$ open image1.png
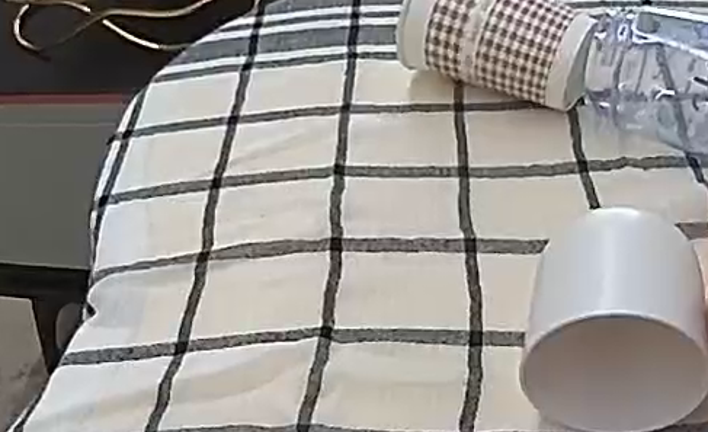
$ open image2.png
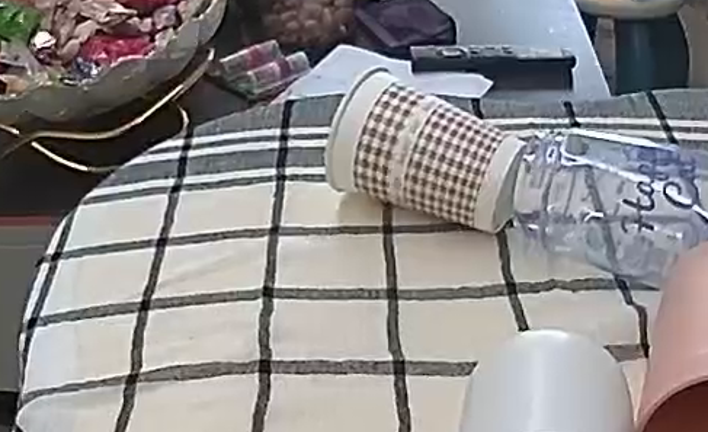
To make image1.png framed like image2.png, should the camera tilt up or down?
up
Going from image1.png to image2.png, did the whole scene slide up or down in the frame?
down
